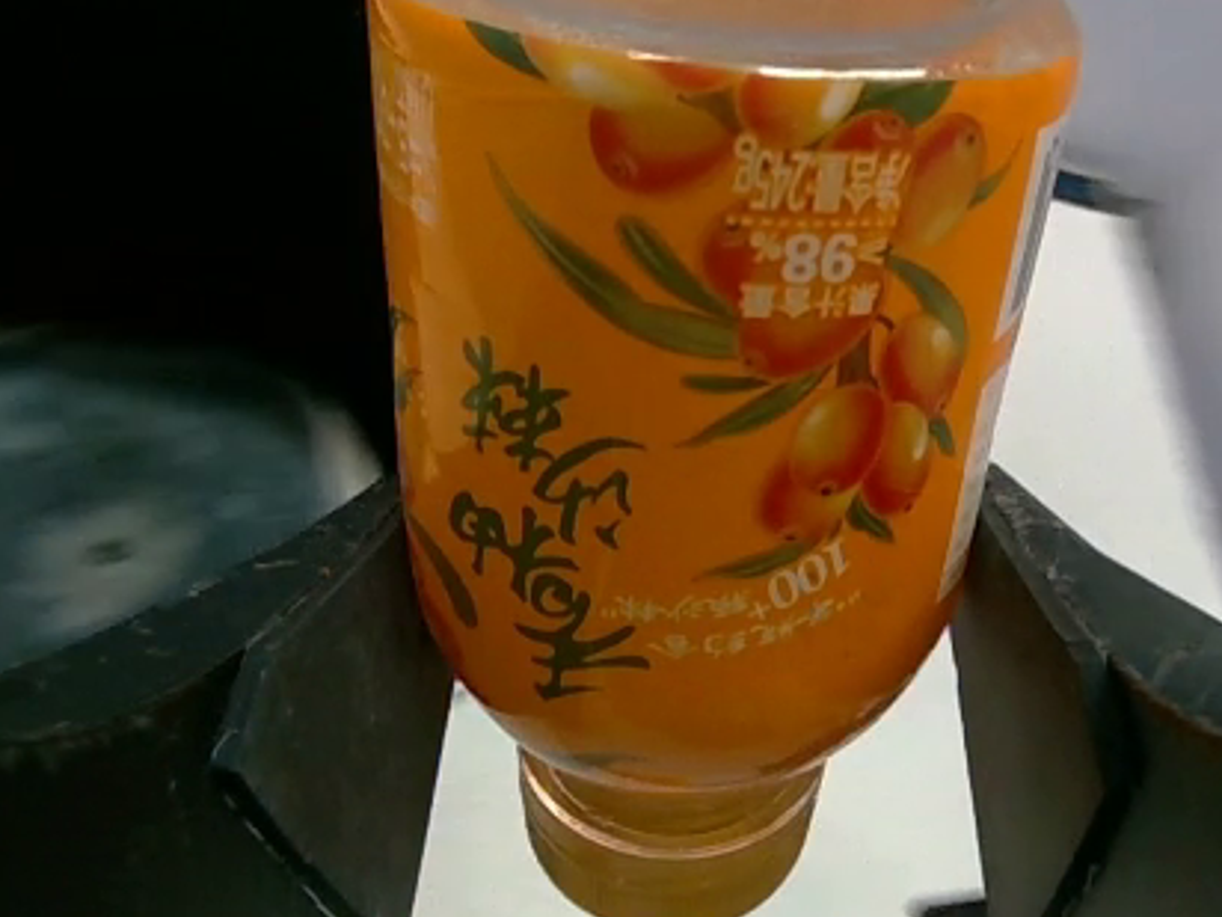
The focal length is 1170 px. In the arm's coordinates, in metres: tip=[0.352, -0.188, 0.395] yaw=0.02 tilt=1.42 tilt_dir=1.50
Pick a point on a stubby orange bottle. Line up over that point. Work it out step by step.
Stubby orange bottle: pixel (719, 155)
Spot straight below the gripper: (710, 483)
Offset right in the picture ≈ -0.035 m
Offset up in the picture ≈ -0.006 m (measured parallel to the ground, though from here the point appears above the landing spot)
Picture right, in the arm's axes = (cos(yaw), sin(yaw)) = (cos(0.02), sin(0.02)) = (1.000, 0.020)
Picture up, in the arm's axes = (-sin(yaw), cos(yaw)) = (-0.020, 1.000)
Move = offset right · picture right + offset up · picture up = -0.035 · (1.000, 0.020) + (-0.006) · (-0.020, 1.000) = (-0.035, -0.007) m
New position = tip + move = (0.352, -0.188) + (-0.035, -0.007) = (0.317, -0.195) m
Distance to move = √((-0.035)² + (-0.007)²) = 0.036 m
Lined up already (within 0.02 m)? 0.036 ≥ 0.02, so no
